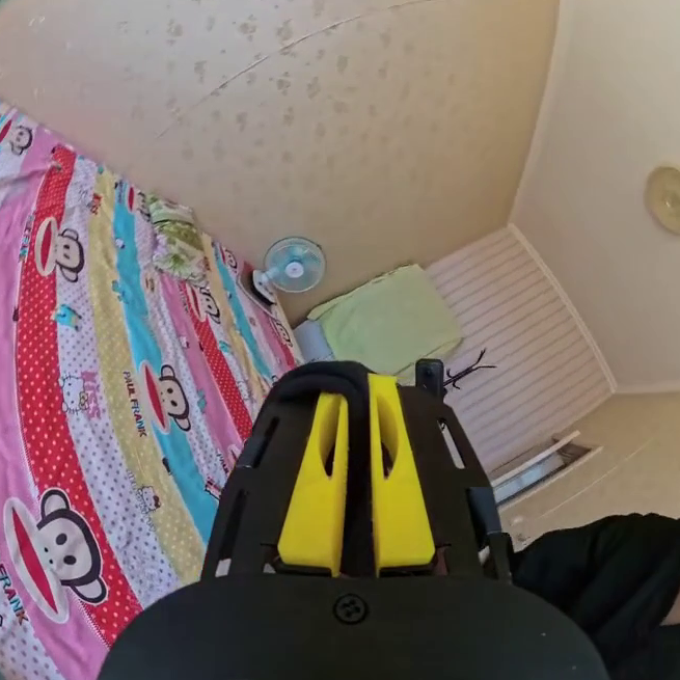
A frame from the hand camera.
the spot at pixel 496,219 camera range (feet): 8
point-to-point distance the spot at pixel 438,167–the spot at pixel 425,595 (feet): 7
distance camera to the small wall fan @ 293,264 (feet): 5
